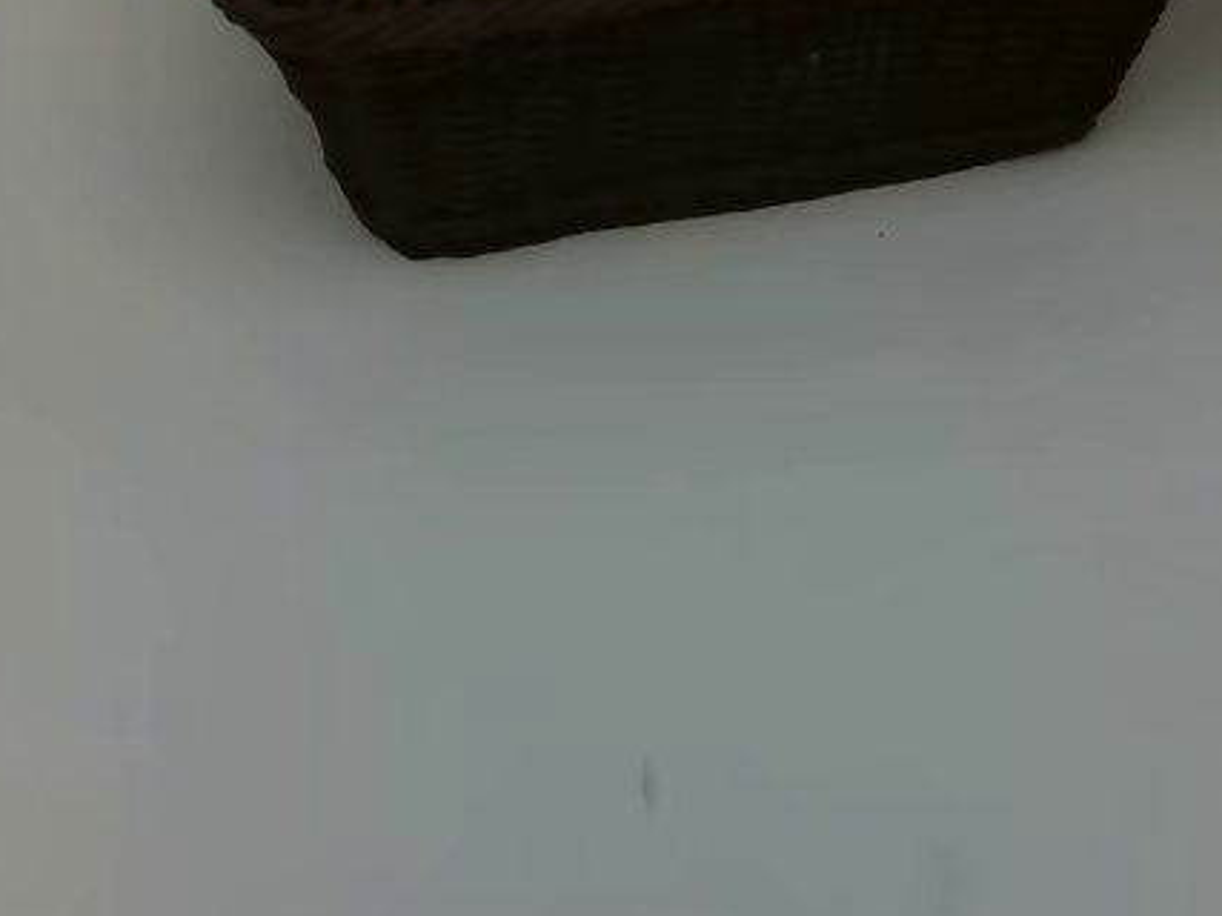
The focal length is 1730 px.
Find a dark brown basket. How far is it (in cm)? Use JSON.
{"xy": [802, 61], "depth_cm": 48.8}
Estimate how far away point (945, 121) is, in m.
0.53
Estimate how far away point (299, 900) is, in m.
0.40
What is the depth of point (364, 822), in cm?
41.5
